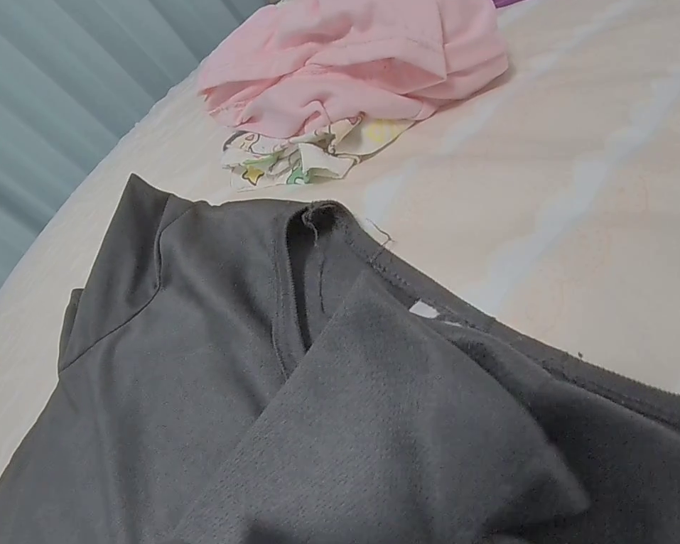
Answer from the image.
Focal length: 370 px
How long would a straight line from pixel 551,114 to pixel 565,209 be, in inches? Roughly is fine.
3 inches

How long would a straight line from pixel 106,466 to pixel 502,195 be, in inches? Roughly is fine.
9 inches

How long would a straight line from pixel 38,397 to pixel 359,233 be, in inches? Roughly is fine.
13 inches

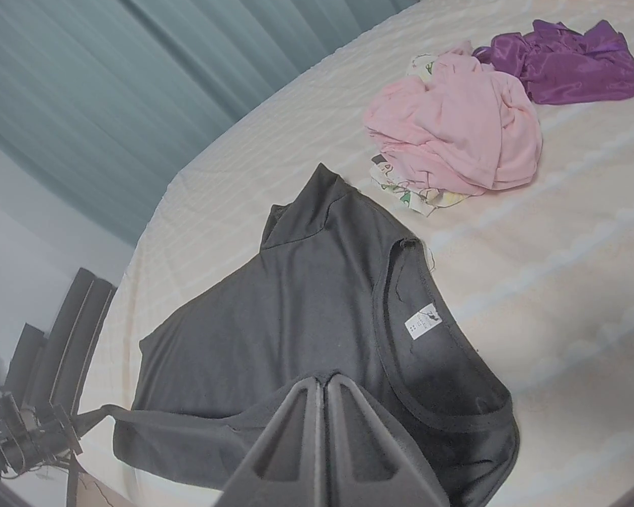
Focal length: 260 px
How long would a straight line from pixel 165,178 to pixel 289,319 be, in inches? Roughly is fine.
76 inches

How long would a straight line from pixel 384,239 to pixel 101,173 be, in inches? Roughly is fine.
90 inches

How long would a straight line from pixel 344,337 to pixel 126,96 be, in inches? Roughly is fine.
75 inches

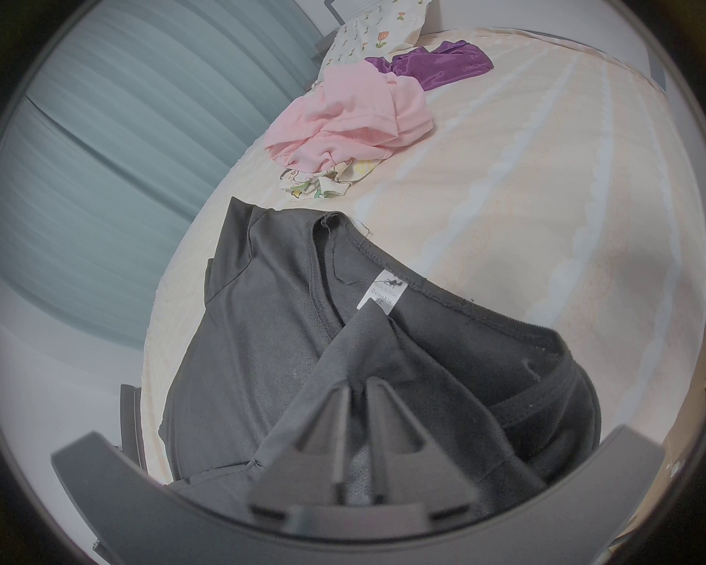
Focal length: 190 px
How long would a straight line from pixel 344,242 to pixel 499,227 be, in inches? Roughly is fine.
4 inches

How long would a straight line from pixel 223,375 to pixel 189,375 be, in inches? Roughly is fine.
5 inches

How long would a straight line from pixel 355,280 to pixel 245,293 be, in inches? Roughly is fine.
6 inches

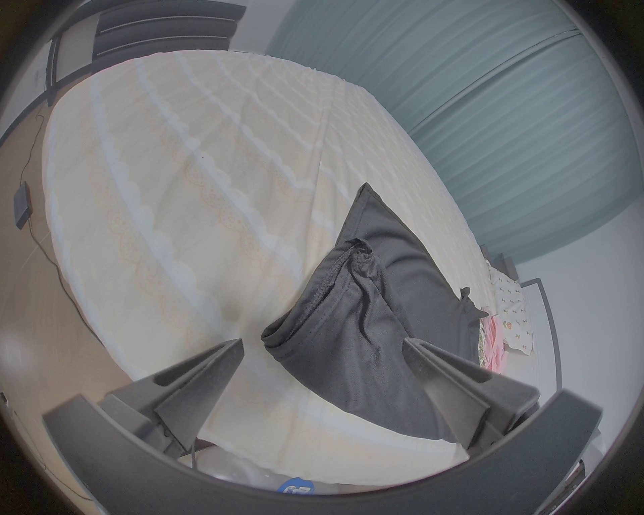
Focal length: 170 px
How long would a straight line from pixel 445,244 to pixel 455,345 be, in inches? Roughly is fine.
12 inches

How long would a straight line from pixel 357,130 to pixel 367,321 be, in inches? Roughly is fine.
18 inches

How long would a straight line from pixel 212,209 to pixel 465,234 be, in inches? Roughly is fine.
45 inches

